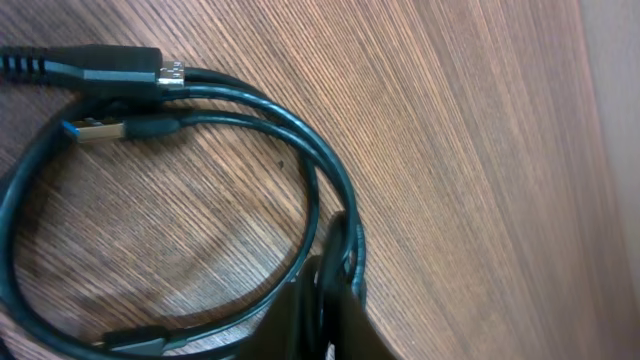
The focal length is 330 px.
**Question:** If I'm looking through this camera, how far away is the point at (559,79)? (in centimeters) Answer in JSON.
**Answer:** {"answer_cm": 31.4}

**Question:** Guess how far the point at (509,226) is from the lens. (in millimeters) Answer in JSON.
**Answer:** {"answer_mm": 281}

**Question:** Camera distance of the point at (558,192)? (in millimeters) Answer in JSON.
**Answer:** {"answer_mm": 334}

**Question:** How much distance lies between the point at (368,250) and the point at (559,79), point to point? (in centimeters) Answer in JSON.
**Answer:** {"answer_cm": 28.0}

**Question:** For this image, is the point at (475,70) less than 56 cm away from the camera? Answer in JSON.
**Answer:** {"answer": true}

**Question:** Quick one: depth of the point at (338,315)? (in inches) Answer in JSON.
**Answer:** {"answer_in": 2.9}

